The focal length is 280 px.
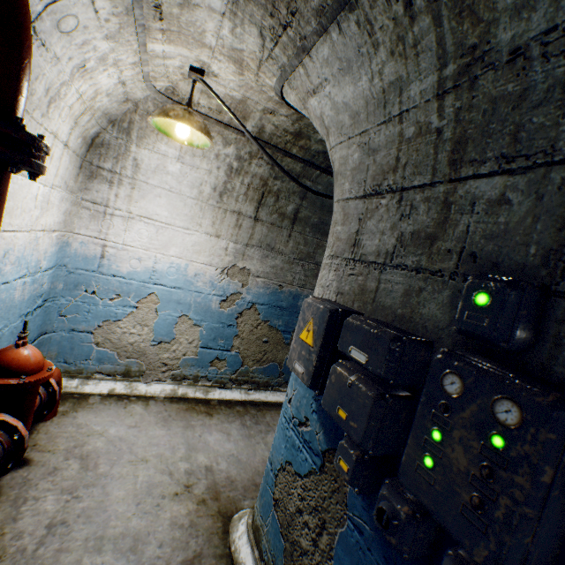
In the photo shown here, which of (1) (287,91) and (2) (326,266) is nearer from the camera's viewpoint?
(2) (326,266)

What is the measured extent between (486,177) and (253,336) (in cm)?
309

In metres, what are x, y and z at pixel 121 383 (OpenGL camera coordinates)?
(-1.76, -1.10, -3.08)

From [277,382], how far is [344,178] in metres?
3.02

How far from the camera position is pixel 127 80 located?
2.16m

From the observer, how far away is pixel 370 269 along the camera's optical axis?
1311 millimetres

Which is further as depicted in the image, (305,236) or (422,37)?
(305,236)

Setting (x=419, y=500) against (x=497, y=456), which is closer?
(x=497, y=456)

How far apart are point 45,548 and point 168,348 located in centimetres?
184

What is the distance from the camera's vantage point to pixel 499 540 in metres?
0.56

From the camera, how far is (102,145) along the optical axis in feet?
8.63

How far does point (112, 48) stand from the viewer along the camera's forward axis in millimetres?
1764

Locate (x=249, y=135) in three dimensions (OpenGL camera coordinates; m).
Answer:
(-0.28, 1.23, -2.36)

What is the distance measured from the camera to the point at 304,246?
368 centimetres

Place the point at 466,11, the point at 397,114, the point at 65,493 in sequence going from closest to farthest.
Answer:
the point at 466,11 < the point at 397,114 < the point at 65,493

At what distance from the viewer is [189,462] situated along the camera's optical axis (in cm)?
241

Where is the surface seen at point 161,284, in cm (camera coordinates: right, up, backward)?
(-134, -2, -311)

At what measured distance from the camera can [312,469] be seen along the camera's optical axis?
4.52ft

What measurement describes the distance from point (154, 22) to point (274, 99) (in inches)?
34.1

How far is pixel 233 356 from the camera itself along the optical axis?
3561mm

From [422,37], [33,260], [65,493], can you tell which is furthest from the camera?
[33,260]

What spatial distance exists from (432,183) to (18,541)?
2731 millimetres

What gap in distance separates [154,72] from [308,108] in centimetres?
131
